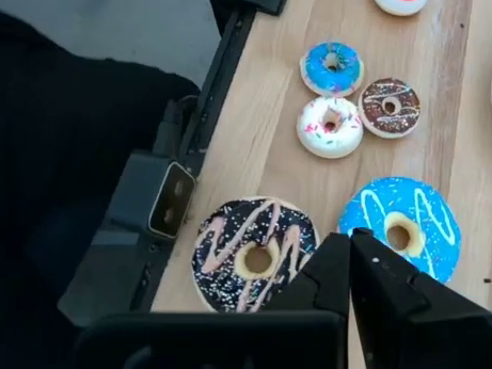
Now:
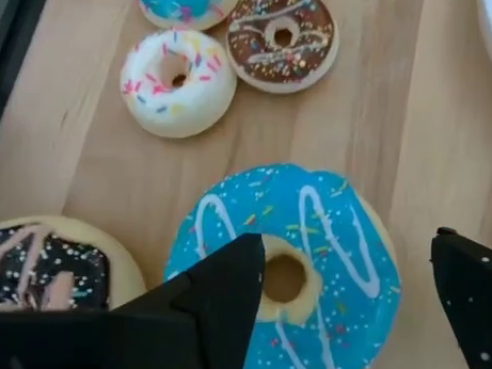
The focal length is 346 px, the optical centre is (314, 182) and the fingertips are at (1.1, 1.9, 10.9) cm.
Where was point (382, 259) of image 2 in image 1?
[455, 227]
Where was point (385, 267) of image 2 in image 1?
[456, 230]
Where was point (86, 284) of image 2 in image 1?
[307, 231]
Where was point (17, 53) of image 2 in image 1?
[219, 97]
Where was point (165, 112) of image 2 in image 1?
[332, 144]
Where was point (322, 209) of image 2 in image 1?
[426, 200]
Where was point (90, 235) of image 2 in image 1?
[294, 207]
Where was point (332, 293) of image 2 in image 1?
[433, 241]
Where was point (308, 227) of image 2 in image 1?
[420, 209]
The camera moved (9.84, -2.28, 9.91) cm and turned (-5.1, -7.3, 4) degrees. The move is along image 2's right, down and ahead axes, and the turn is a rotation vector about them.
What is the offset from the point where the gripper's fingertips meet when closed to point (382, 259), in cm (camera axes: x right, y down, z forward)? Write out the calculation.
Same point in image 1: (455, 227)
Lens distortion: small
With the camera's turn undone = (455, 227) rotated by (5.1, 7.3, -4) degrees = (510, 186)
Disparity in x = 510 − 382 = 128 px
Pixels from centre = 510 − 314 = 196 px
Depth = (focal length × move right − pixels from centre × move ahead) ÷ disparity = (346 × 9.84 − 196 × 9.91) ÷ 128 = (3404.64 − 1942.36) ÷ 128 = 1462.28 ÷ 128 = 11.4 cm
Right of the camera = (x − centre x) × depth ÷ focal length = (382 − 314) × 11.4 ÷ 346 = 2.2 cm
Down from the camera = (y − centre y) × depth ÷ focal length = (259 − 182) × 11.4 ÷ 346 = 2.5 cm
Offset = (right, down, depth) − fingertips = (2.2, 2.5, 11.4) − (1.1, 1.9, 10.9) = (1.1, 0.6, 0.5) cm
Would closing now pinch that exact spot? yes
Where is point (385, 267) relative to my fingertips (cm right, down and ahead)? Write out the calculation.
Same point in image 1: (456, 230)
Lens distortion: small
With the camera's turn undone = (456, 230) rotated by (5.1, 7.3, -4) degrees = (512, 189)
Disparity in x = 512 − 385 = 127 px
Pixels from centre = 512 − 314 = 198 px
Depth = (focal length × move right − pixels from centre × move ahead) ÷ disparity = (346 × 9.84 − 198 × 9.91) ÷ 127 = (3404.64 − 1962.18) ÷ 127 = 1442.46 ÷ 127 = 11.4 cm
Right of the camera = (x − centre x) × depth ÷ focal length = (385 − 314) × 11.4 ÷ 346 = 2.3 cm
Down from the camera = (y − centre y) × depth ÷ focal length = (267 − 182) × 11.4 ÷ 346 = 2.8 cm
Offset = (right, down, depth) − fingertips = (2.3, 2.8, 11.4) − (1.1, 1.9, 10.9) = (1.2, 0.9, 0.5) cm
Would closing now pinch that exact spot? yes
